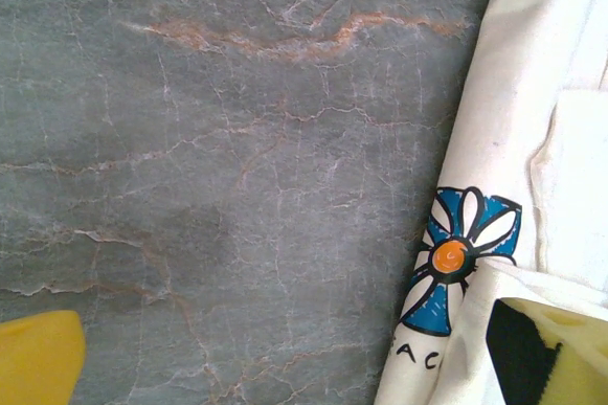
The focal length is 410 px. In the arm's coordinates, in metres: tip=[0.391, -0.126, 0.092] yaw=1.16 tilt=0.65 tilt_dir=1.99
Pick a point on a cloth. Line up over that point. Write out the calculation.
Cloth: at (549, 26)
Where the gripper would land: (194, 258)
Error right in the image ≈ 0.164 m
Error up in the image ≈ 0.103 m
Image right, in the arm's axes = (cos(yaw), sin(yaw)) = (cos(1.16), sin(1.16)) = (0.399, 0.917)
Image up, in the arm's axes = (-sin(yaw), cos(yaw)) = (-0.917, 0.399)
Move = error right · image right + error up · image up = 0.164 · (0.399, 0.917) + 0.103 · (-0.917, 0.399) = (-0.029, 0.191) m
New position = tip + move = (0.391, -0.126) + (-0.029, 0.191) = (0.362, 0.065) m
Length of the move = √((-0.029)² + 0.191²) = 0.193 m
Lined up already (within 0.02 m)? 0.193 ≥ 0.02, so no
